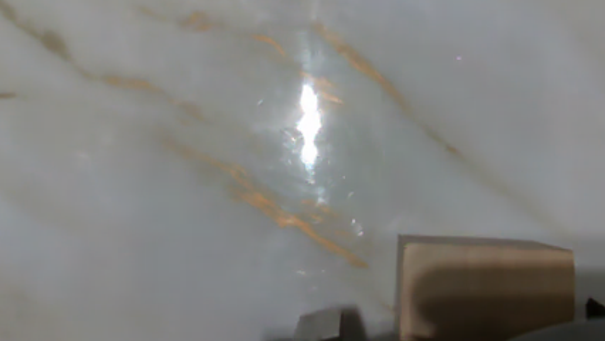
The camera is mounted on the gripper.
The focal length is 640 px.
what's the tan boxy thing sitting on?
a shiny marble-look surface
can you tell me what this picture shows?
a glossy pale grey marble-look surface with golden-brown veins and a bright light reflection, with a tan box-shaped object near the bottom right.
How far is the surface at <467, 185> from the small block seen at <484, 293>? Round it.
7 centimetres
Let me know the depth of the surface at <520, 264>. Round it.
17 centimetres
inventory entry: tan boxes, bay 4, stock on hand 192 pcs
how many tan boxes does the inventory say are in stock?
192 pcs
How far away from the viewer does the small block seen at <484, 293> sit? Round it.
17 centimetres
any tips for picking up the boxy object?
grip it gently but evenly on two opposite sides and lift it straight up.
